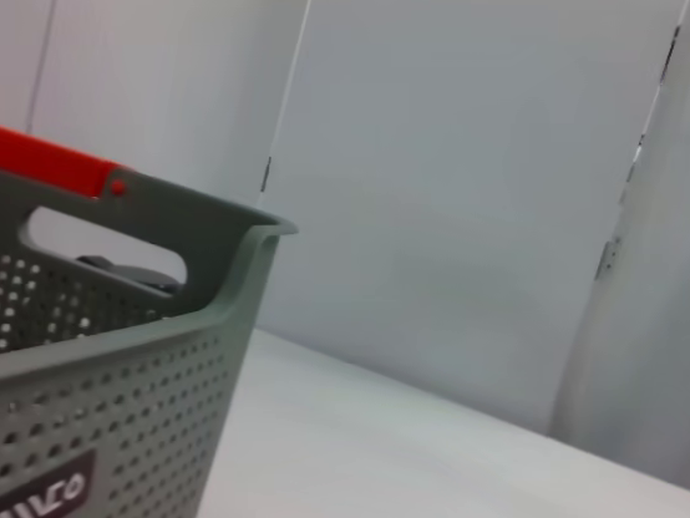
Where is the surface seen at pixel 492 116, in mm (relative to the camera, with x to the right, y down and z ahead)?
(161, -156, 834)

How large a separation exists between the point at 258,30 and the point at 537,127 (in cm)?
31.7

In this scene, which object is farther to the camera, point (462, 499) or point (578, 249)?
point (578, 249)

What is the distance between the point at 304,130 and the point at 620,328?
0.416m

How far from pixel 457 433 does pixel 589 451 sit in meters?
0.190

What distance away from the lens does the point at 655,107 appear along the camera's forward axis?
0.794 meters

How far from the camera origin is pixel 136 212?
431 mm

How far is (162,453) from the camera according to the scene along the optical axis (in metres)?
0.315

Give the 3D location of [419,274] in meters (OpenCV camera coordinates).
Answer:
(0.085, 0.018, 0.865)

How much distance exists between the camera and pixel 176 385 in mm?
306

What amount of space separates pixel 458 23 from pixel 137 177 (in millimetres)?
519

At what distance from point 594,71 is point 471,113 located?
0.132m

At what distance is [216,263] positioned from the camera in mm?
412

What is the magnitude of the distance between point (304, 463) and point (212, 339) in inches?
10.75

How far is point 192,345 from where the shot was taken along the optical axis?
1.020 ft

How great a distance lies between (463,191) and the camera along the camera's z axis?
846 millimetres

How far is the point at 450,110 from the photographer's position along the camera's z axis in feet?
2.773

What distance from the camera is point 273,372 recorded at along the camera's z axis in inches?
29.98

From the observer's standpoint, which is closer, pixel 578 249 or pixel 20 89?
pixel 20 89

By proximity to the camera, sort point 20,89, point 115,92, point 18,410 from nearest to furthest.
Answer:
point 18,410 → point 20,89 → point 115,92

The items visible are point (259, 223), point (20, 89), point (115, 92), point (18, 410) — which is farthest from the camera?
point (115, 92)

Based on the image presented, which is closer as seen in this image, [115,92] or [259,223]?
[259,223]

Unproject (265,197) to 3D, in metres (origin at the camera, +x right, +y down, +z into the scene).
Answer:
(-0.095, -0.074, 0.907)
